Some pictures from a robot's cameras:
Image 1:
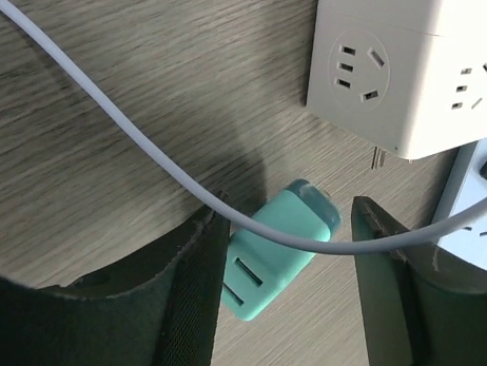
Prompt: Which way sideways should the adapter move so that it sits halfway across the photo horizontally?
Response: Left

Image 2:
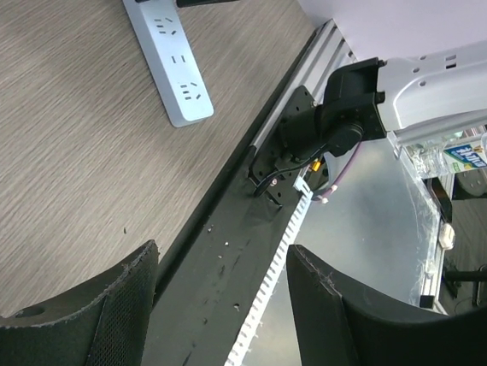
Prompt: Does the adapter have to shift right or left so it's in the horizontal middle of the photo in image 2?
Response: Right

